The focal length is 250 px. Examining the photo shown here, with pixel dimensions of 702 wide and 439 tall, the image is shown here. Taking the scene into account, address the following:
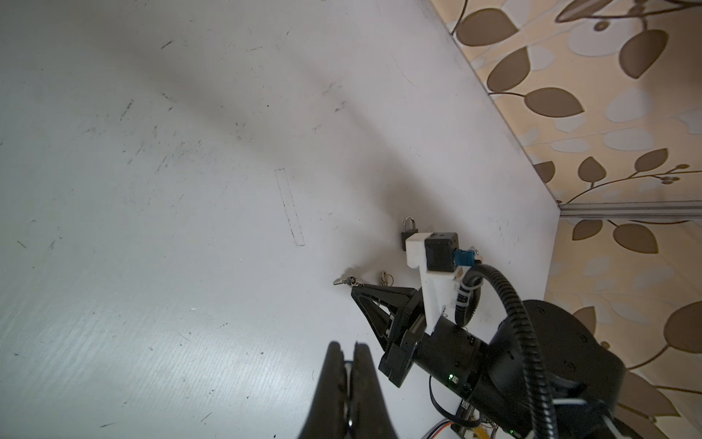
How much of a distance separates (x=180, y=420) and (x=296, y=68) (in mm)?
372

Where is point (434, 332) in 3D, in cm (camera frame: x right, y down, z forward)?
(8.7, 11.0, 25.4)

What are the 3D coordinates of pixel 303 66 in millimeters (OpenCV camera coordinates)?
(-58, -176, 301)

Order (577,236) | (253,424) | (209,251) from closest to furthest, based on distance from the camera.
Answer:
1. (209,251)
2. (253,424)
3. (577,236)

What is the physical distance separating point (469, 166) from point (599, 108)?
291 millimetres

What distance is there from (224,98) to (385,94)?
22.9 cm

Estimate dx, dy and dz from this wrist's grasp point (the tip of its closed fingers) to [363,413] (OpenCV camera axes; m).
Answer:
(0.004, -0.005, -0.033)

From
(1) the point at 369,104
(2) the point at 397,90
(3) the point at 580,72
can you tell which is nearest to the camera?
(1) the point at 369,104

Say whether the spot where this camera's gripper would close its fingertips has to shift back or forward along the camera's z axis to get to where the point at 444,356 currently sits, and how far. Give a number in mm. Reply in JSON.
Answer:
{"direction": "forward", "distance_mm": 147}

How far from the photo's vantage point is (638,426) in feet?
1.79

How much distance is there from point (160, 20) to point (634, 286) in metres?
1.06

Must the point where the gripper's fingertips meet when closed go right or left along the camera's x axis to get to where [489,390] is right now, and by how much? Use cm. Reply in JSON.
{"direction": "right", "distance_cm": 12.5}

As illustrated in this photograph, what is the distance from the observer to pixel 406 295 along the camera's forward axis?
285mm

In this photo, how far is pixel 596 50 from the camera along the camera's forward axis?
16.55 inches

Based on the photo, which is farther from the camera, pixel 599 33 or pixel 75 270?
pixel 599 33

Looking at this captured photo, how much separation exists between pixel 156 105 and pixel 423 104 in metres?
0.37

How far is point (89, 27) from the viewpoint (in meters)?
0.20

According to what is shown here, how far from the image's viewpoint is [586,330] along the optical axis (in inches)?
7.18

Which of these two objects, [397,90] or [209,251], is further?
[397,90]

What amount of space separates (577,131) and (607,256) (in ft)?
1.27

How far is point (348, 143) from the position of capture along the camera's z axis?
0.34m

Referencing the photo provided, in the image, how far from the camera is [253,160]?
27.1cm

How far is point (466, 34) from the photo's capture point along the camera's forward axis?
0.48m

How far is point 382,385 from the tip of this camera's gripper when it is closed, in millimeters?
345

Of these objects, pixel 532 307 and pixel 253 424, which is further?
pixel 253 424

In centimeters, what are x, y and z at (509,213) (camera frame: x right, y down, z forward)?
(38.9, -1.3, 59.6)

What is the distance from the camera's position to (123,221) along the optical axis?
21.3 cm
